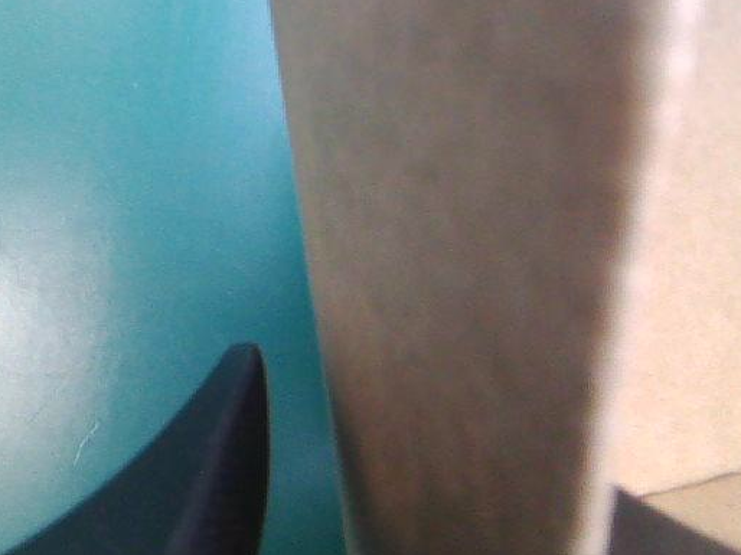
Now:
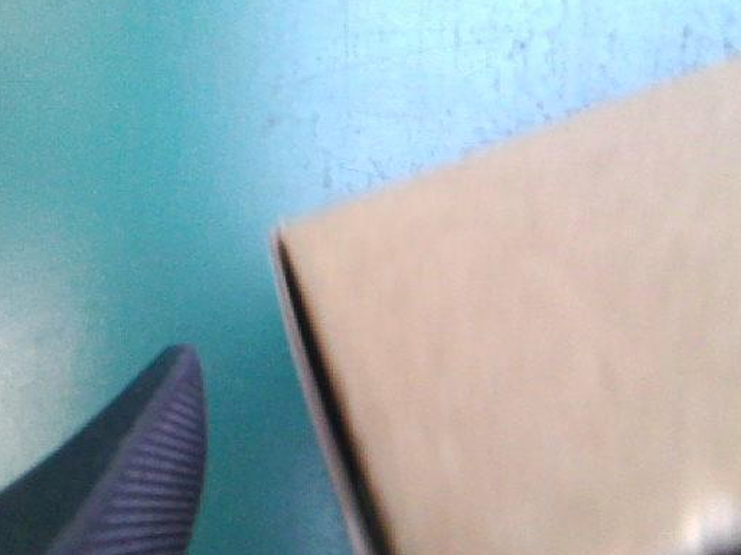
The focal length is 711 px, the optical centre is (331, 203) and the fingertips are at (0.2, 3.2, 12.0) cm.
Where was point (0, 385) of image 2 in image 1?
[38, 274]
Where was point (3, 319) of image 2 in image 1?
[40, 209]
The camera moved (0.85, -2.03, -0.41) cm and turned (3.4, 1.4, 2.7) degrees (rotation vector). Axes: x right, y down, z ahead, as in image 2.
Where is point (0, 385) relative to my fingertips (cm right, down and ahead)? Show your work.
Same point in image 1: (38, 274)
Lens distortion: small
Without the rotation = (38, 274) rotated by (-3.4, -1.4, -2.7) degrees = (20, 332)
Parallax in y = 332 - 385 = -53 px
Pixels from centre = 332 - 203 = 129 px
Depth = (focal length × move down - pixels from centre × move ahead) / parallax = (711 × (-2.03) - 129 × (-0.41)) / (-53) = (-1443.33 - (-52.89)) / (-53) = -1390.44 / (-53) = 26.2 cm
Right of the camera ≈ -12.0 cm
Down from the camera ≈ 6.6 cm
Offset = (right, down, depth) - fingertips = (-12.0, 6.6, 26.2) - (0.2, 3.2, 12.0) = (-12.2, 3.4, 14.2) cm
Between the fingers? no
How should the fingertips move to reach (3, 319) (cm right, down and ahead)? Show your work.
Same point in image 1: (40, 209)
Lens distortion: small
Without the rotation = (40, 209) rotated by (-3.4, -1.4, -2.7) degrees = (20, 266)
Parallax in y = 266 - 319 = -53 px
Pixels from centre = 266 - 203 = 63 px
Depth = (focal length × move down - pixels from centre × move ahead) / parallax = (711 × (-2.03) - 63 × (-0.41)) / (-53) = (-1443.33 - (-25.83)) / (-53) = -1417.5 / (-53) = 26.7 cm
Right of the camera ≈ -12.1 cm
Down from the camera ≈ 4.3 cm
Offset = (right, down, depth) - fingertips = (-12.1, 4.3, 26.7) - (0.2, 3.2, 12.0) = (-12.3, 1.1, 14.7) cm
Between the fingers? no
